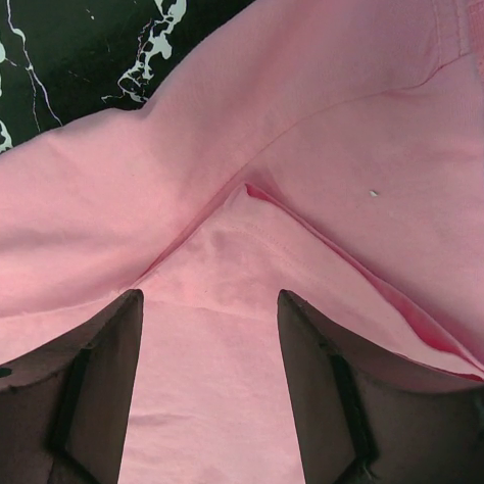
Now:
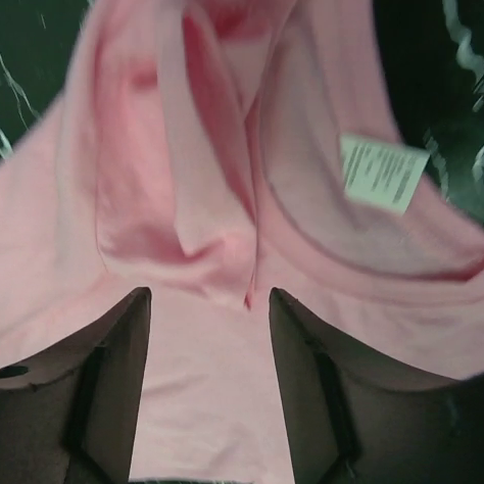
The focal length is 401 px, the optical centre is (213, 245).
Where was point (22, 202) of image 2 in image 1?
[14, 208]
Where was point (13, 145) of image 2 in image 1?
[16, 142]
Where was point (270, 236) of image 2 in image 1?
hidden
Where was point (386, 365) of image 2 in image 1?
on the gripper
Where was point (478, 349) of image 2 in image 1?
hidden
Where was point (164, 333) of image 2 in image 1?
[155, 371]
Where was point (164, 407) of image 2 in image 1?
[134, 441]
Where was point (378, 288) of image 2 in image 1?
hidden
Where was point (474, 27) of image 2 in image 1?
out of view
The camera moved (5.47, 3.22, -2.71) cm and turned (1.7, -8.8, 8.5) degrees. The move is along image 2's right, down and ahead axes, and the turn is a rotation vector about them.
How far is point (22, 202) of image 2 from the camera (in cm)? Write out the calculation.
Same point in image 1: (14, 208)
Lens distortion: small
Without the rotation = (14, 208) rotated by (-1.7, 8.8, -8.5) degrees = (84, 245)
Disparity in x = 84 - 22 = 62 px
Pixels from centre = 84 - 213 = -129 px
Depth = (focal length · move right - pixels from centre · move ahead) / disparity = (401 · 5.47 - (-129) · (-2.71)) / 62 = (2193.47 - 349.59) / 62 = 1843.88 / 62 = 29.7 cm
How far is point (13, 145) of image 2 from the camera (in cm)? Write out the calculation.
Same point in image 1: (16, 142)
Lens distortion: small
Without the rotation = (16, 142) rotated by (-1.7, 8.8, -8.5) degrees = (77, 184)
Disparity in x = 77 - 13 = 64 px
Pixels from centre = 77 - 213 = -136 px
Depth = (focal length · move right - pixels from centre · move ahead) / disparity = (401 · 5.47 - (-136) · (-2.71)) / 64 = (2193.47 - 368.56) / 64 = 1824.91 / 64 = 28.5 cm
